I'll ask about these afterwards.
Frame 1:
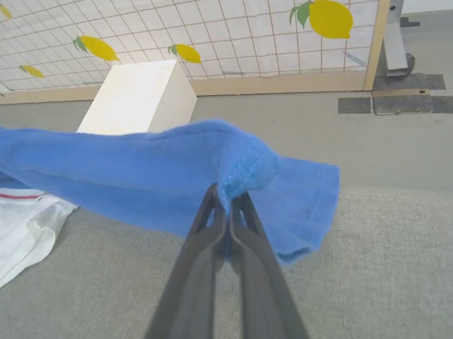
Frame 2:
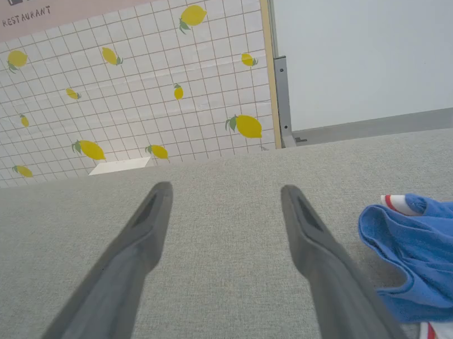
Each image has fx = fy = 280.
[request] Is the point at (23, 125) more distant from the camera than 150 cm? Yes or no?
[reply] no
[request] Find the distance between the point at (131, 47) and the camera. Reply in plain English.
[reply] Measured from the camera, the point at (131, 47) is 81.5 cm away.
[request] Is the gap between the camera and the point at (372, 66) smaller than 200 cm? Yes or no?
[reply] yes
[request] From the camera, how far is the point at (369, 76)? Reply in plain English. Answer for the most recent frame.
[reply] The point at (369, 76) lies at roughly 98.7 cm from the camera.
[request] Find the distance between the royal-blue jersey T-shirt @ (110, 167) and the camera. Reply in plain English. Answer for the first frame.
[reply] The royal-blue jersey T-shirt @ (110, 167) sits 15.6 cm from the camera.
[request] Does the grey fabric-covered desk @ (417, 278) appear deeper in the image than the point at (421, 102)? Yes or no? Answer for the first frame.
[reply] no
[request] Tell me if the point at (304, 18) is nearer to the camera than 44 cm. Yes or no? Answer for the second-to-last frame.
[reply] no
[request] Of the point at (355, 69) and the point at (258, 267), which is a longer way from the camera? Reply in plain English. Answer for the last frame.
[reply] As for the point at (355, 69) and the point at (258, 267), the farther away is the point at (355, 69).
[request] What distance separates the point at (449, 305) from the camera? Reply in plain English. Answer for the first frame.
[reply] The point at (449, 305) has a depth from the camera of 16.5 cm.
